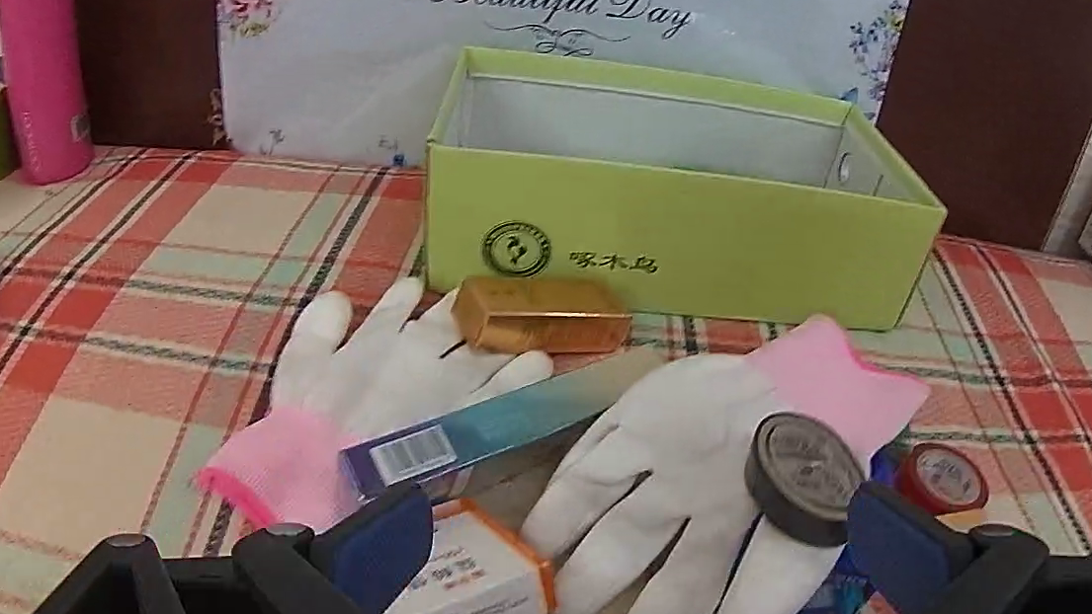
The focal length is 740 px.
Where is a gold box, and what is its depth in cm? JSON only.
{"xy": [541, 313], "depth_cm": 34.0}
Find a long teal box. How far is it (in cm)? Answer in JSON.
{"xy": [491, 429], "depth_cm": 26.8}
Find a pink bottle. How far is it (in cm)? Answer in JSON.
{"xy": [42, 49], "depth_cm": 36.1}
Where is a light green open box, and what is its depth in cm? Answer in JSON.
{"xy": [679, 237], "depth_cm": 37.5}
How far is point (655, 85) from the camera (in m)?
0.481
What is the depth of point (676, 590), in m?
0.247
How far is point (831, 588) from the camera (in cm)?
24.5
